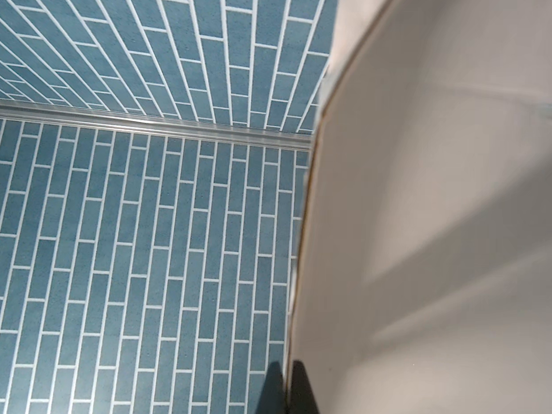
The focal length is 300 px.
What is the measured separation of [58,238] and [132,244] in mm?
160

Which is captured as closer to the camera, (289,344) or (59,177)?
(289,344)

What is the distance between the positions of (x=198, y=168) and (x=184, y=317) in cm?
33.4

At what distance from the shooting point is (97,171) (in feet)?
2.380

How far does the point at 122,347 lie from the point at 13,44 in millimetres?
576

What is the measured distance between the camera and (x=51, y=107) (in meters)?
0.713

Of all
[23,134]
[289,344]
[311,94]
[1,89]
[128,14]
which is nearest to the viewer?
[289,344]

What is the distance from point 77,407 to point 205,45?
729 mm

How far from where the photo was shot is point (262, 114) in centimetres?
68.1

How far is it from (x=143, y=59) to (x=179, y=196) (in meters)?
0.308

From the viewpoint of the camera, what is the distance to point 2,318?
658 mm

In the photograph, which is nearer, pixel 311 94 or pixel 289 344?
pixel 289 344

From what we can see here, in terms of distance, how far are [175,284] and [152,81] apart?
1.361ft

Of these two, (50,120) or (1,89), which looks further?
(50,120)

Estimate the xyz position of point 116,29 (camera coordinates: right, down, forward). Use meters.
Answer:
(-0.238, -0.247, 0.452)

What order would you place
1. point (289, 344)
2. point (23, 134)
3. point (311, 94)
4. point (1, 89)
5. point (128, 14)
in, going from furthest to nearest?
1. point (23, 134)
2. point (1, 89)
3. point (311, 94)
4. point (128, 14)
5. point (289, 344)

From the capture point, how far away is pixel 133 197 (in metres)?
0.727

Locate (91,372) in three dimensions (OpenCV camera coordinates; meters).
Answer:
(-0.400, 0.336, 0.662)

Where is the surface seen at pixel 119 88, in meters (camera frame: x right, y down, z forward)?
(-0.316, -0.225, 0.615)

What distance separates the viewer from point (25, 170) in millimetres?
708

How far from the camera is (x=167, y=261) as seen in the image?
0.715 m

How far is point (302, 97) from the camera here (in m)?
0.600

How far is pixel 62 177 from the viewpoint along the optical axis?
71.4cm
